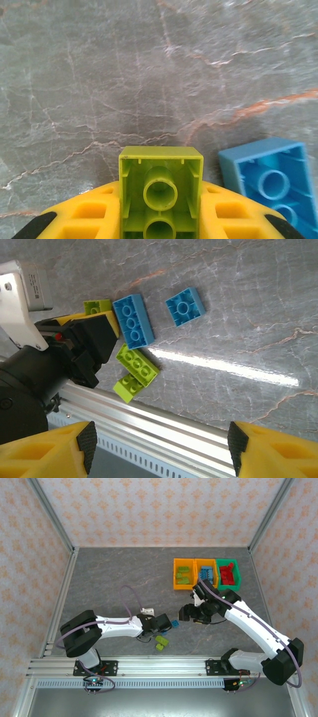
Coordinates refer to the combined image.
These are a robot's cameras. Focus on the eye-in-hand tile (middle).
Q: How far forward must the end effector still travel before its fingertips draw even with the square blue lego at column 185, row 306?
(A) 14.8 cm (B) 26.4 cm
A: A
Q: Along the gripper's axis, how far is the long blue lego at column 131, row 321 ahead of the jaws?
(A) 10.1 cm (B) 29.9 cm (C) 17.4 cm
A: C
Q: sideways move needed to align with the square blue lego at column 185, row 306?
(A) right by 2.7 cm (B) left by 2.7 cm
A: A
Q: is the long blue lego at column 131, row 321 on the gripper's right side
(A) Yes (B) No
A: B
